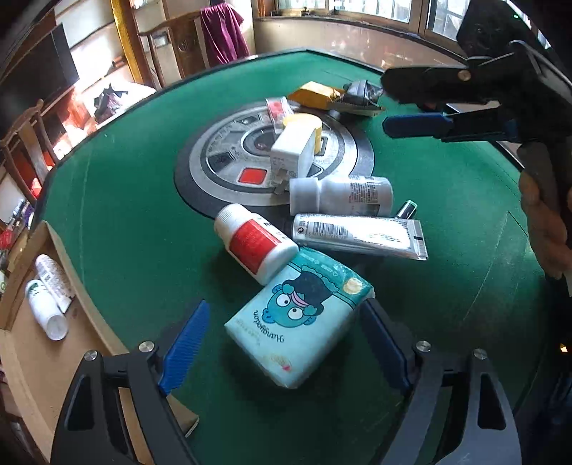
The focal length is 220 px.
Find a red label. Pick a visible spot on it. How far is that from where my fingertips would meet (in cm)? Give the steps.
Where the fingertips would meet: pixel (284, 297), depth: about 13.1 cm
Red label: pixel (256, 247), depth: about 12.8 cm
Forward = object depth - fingertip depth = 12.8 - 13.1 = -0.3 cm
Right of the fingertips: about -1.7 cm
Down from the fingertips: about -3.1 cm
Total distance = sqrt(forward^2 + right^2 + down^2) = sqrt((-0.3)^2 + (-1.7)^2 + (-3.1)^2) = 3.5 cm
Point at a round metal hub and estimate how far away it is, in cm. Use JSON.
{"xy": [222, 168], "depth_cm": 21.1}
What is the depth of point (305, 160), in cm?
17.4
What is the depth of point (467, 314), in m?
0.126
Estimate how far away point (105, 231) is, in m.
0.183
